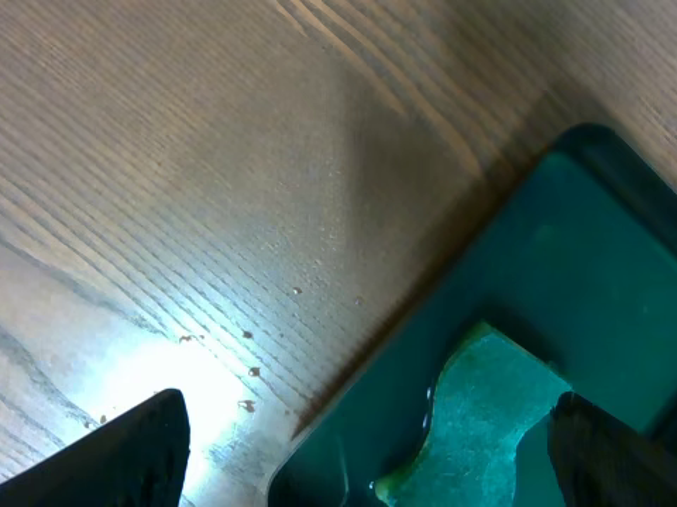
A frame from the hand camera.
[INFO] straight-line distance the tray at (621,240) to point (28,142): 348 millimeters
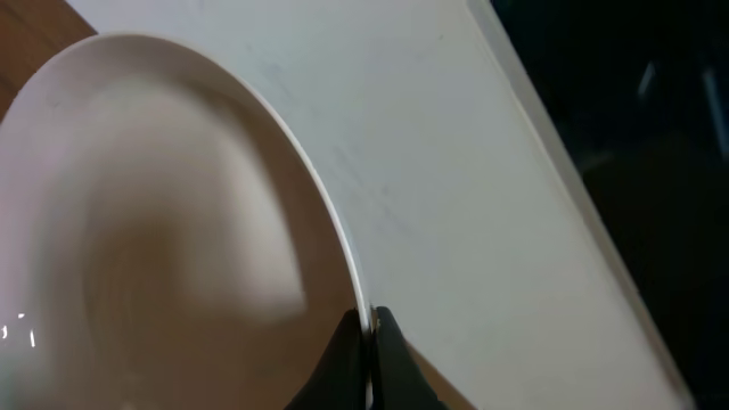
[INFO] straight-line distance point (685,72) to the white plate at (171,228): 516 millimeters
